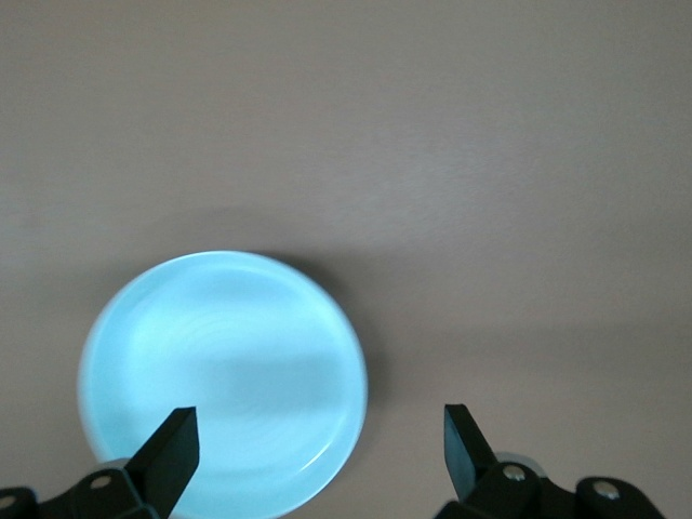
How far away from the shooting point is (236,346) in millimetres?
291

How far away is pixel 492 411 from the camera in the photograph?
0.296 meters

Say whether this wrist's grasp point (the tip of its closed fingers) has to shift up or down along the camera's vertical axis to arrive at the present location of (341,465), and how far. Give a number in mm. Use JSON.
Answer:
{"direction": "down", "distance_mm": 76}

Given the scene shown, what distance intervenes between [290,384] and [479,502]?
216 millimetres

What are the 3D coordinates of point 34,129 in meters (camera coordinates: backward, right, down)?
(-0.279, -0.212, -0.089)

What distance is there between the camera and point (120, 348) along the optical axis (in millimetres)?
284

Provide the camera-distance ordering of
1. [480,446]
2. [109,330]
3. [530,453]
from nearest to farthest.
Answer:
[480,446]
[109,330]
[530,453]

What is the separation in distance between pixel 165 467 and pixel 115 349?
190 mm

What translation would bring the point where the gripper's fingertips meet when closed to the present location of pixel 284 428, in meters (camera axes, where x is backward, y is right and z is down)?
(-0.131, -0.034, 0.059)

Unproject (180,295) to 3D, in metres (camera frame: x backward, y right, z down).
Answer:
(-0.287, -0.116, 0.024)

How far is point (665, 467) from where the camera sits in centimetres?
30.0

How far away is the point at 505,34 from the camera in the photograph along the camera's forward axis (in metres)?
0.277

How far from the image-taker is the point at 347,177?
0.283 m

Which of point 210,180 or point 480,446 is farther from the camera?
point 210,180

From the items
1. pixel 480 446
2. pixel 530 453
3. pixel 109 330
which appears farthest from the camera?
pixel 530 453

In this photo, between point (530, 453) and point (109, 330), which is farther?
point (530, 453)

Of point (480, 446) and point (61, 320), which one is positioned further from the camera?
point (61, 320)

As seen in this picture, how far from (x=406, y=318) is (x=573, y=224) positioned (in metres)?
0.132

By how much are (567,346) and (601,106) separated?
0.166 m

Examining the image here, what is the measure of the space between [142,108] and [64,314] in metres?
0.152

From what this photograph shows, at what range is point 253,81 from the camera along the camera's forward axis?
278mm

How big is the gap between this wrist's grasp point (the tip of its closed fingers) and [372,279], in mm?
136

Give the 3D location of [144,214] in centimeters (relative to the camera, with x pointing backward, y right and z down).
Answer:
(-28.4, -13.9, -3.2)

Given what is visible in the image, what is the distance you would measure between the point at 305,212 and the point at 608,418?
0.261 metres

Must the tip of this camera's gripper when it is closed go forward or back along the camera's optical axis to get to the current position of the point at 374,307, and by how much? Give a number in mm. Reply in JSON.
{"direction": "forward", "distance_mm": 127}

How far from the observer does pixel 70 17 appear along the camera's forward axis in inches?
10.77

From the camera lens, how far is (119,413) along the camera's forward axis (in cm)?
28.7
